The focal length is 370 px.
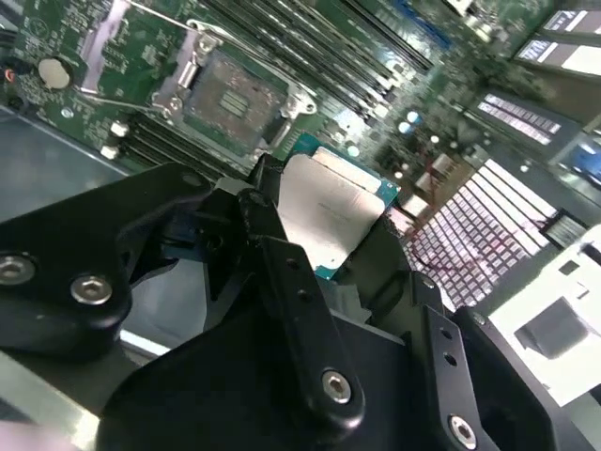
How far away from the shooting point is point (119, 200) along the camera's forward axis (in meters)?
0.09

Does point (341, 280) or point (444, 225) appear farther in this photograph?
point (444, 225)

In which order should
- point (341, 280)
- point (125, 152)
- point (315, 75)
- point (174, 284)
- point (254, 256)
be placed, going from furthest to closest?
point (125, 152)
point (315, 75)
point (174, 284)
point (341, 280)
point (254, 256)

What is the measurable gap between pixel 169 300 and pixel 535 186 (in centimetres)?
22.2

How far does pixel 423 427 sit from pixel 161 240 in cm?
7.7

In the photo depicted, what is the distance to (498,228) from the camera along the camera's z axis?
8.58 inches

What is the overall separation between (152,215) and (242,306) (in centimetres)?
3.1

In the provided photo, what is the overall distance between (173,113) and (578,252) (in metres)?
0.26

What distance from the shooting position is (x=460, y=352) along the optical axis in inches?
3.59

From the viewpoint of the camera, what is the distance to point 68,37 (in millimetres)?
251

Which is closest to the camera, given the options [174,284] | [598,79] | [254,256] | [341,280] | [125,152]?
[254,256]

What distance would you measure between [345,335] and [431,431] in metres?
0.03

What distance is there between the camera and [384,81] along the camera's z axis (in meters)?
0.27

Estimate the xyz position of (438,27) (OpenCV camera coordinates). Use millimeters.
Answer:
(85, -120, 226)

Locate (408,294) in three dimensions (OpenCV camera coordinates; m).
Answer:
(0.034, 0.022, 0.116)

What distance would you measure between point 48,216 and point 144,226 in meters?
0.02

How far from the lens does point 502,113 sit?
0.24m

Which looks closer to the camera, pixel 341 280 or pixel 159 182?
pixel 159 182

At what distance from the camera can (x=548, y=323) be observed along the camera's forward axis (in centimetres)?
24.3

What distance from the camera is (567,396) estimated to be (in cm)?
46.8

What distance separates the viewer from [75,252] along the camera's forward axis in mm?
68

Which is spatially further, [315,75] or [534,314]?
[315,75]

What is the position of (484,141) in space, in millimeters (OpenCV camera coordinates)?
(135, -59, 270)
